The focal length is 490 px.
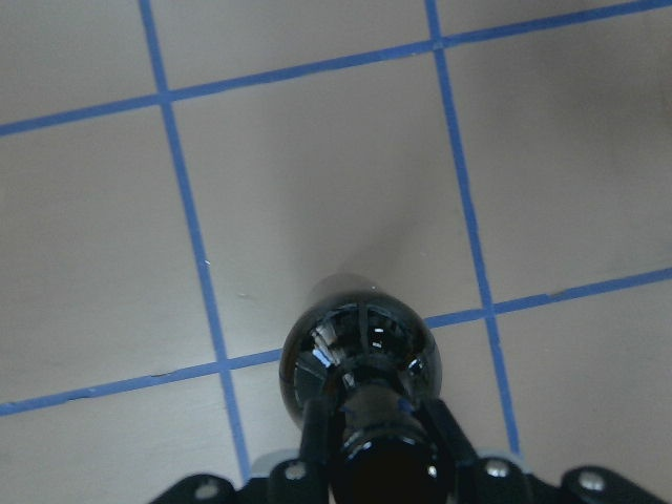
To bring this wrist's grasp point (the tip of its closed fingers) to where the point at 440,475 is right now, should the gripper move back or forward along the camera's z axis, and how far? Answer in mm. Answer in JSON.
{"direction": "back", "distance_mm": 35}

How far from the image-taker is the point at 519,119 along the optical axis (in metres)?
0.43

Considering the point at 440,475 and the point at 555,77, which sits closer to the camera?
the point at 440,475

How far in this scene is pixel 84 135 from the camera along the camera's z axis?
0.42 m

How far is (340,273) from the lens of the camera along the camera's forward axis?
42.9cm

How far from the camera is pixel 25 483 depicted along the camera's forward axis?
1.409ft

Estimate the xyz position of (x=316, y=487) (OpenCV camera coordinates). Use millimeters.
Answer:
(-5, 52, 107)

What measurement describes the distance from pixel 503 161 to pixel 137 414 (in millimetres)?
394

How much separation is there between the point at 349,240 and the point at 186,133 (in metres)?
0.17

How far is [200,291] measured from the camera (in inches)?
16.85

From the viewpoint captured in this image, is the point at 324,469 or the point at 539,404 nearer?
the point at 324,469

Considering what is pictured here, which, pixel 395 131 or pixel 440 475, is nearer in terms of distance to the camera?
pixel 440 475

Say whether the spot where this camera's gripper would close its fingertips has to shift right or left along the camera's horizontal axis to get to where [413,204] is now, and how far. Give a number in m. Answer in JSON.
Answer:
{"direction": "right", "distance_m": 0.052}

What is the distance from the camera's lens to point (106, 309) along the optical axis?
1.401 ft

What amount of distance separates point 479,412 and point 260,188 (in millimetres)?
278

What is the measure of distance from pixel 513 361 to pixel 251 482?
365 millimetres

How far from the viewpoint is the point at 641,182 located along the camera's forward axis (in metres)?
0.43

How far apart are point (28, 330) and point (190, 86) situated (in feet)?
0.84

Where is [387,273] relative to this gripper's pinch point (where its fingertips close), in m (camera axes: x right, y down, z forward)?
(0.030, -0.039, 0.270)

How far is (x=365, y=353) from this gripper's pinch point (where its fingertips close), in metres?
0.03

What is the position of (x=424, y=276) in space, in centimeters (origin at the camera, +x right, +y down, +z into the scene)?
(7.4, 2.3, 43.1)

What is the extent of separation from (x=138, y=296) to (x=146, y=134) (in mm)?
142

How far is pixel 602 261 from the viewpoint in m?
0.43

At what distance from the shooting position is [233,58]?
0.42 m

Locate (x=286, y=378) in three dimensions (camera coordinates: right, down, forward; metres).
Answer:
(-0.023, 0.053, 0.201)
